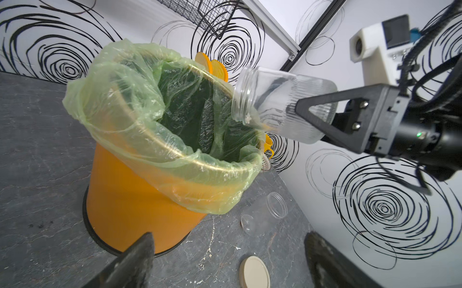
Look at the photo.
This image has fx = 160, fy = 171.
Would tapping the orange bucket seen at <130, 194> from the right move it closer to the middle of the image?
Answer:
No.
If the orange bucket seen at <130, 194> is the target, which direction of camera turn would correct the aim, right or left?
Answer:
Left.
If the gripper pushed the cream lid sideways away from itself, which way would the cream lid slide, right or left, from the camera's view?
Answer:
Right.
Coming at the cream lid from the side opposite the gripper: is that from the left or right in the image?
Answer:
Right.
